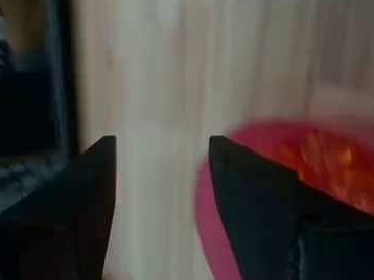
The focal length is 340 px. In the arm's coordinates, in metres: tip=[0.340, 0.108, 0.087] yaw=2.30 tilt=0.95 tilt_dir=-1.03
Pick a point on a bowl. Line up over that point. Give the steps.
Bowl: pixel (209, 218)
Spot straight below the gripper: (318, 112)
Gap right in the picture ≈ -0.030 m
Gap up in the picture ≈ -0.058 m
Picture right, in the arm's axes = (cos(yaw), sin(yaw)) = (cos(2.30), sin(2.30)) = (-0.666, 0.746)
Picture up, in the arm's axes = (-sin(yaw), cos(yaw)) = (-0.746, -0.666)
Move = gap right * picture right + gap up * picture up = -0.030 * (-0.666, 0.746) + (-0.058) * (-0.746, -0.666) = (0.063, 0.016) m
Goal = tip + move = (0.340, 0.108) + (0.063, 0.016) = (0.403, 0.124) m
Length of the move = sqrt(0.063^2 + 0.016^2) = 0.065 m
Lined up before moving (within 0.02 m)? 0.065 >= 0.02, so no
